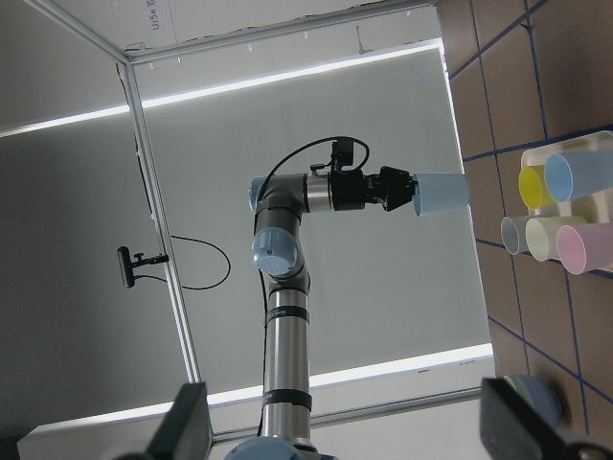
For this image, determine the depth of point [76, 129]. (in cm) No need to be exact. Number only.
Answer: 236
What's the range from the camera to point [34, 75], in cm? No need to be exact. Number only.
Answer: 234
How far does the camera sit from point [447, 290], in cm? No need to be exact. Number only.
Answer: 241
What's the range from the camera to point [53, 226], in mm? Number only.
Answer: 2429
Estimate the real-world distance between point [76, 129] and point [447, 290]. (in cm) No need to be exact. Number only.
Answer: 216
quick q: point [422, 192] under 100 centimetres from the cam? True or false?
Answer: True.
